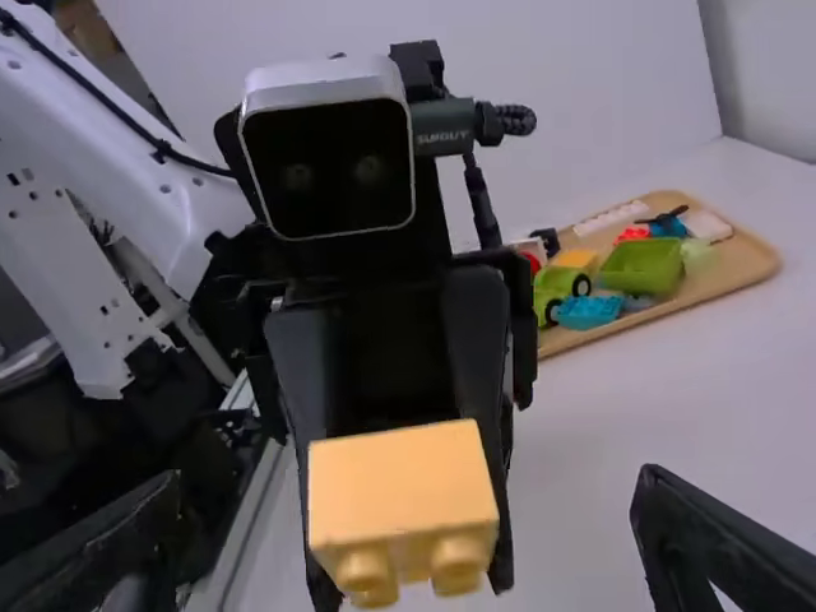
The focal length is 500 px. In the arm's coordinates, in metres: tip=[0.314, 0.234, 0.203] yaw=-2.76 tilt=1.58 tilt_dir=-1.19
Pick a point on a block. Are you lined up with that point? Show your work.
Block: pixel (403, 510)
Going straight down, the gripper lands at: (413, 495)
Offset right in the picture: about 0.000 m
Offset up in the picture: about -0.008 m
Picture right, in the arm's axes = (cos(yaw), sin(yaw)) = (cos(-2.76), sin(-2.76)) = (-0.928, -0.372)
Picture up, in the arm's axes = (-sin(yaw), cos(yaw)) = (0.372, -0.928)
Move = offset right * picture right + offset up * picture up = 0.000 * (-0.928, -0.372) + (-0.008) * (0.372, -0.928) = (-0.003, 0.007) m
Goal = tip + move = (0.314, 0.234) + (-0.003, 0.007) = (0.311, 0.241) m
Length of the move = sqrt((-0.003)^2 + 0.007^2) = 0.008 m
Lined up (within 0.02 m)? 0.008 < 0.02, so yes
